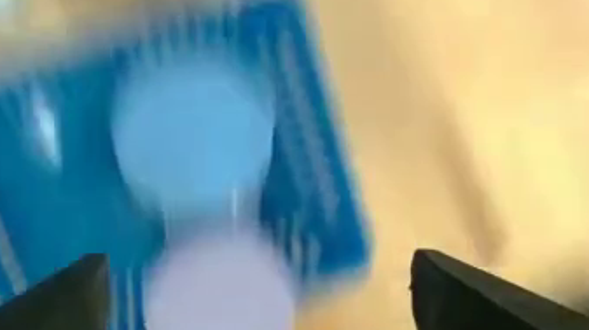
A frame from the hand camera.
Q1. For the next grasp on the blue bin at (310, 138), shift left or shift right?
[a] right [b] left
A1. a

Q2. Compute the distance along the gripper's forward axis from the finger tips to the blue bin at (310, 138).
[a] 5.4 cm [b] 11.0 cm [c] 22.4 cm
A2. b

